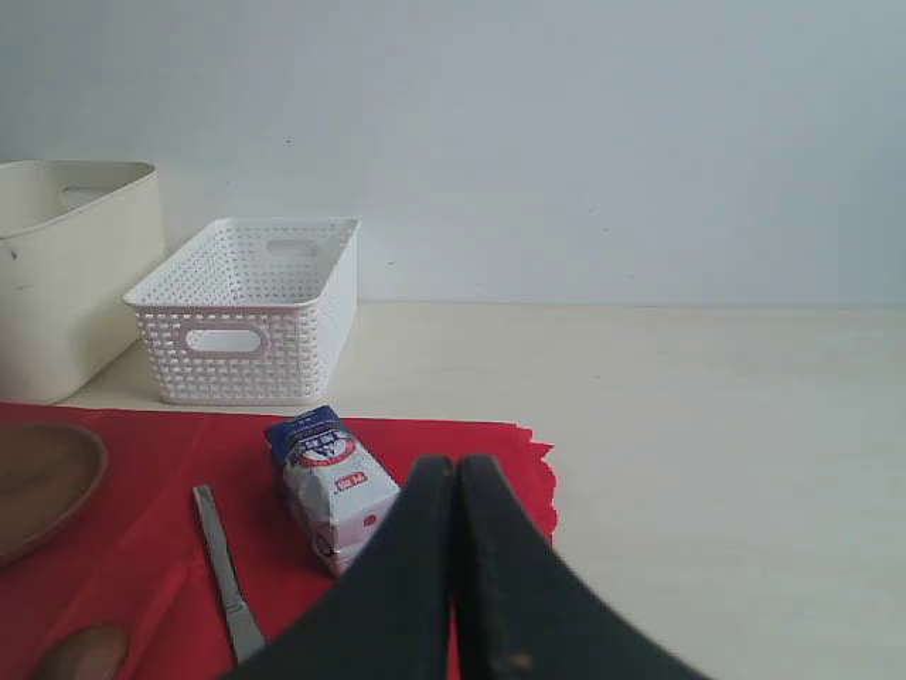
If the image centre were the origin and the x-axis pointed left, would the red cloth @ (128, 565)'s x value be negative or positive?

Positive.

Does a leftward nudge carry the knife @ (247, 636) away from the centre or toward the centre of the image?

Away from the centre.

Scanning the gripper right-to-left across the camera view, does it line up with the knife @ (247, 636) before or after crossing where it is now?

After.

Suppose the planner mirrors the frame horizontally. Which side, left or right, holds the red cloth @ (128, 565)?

Right.

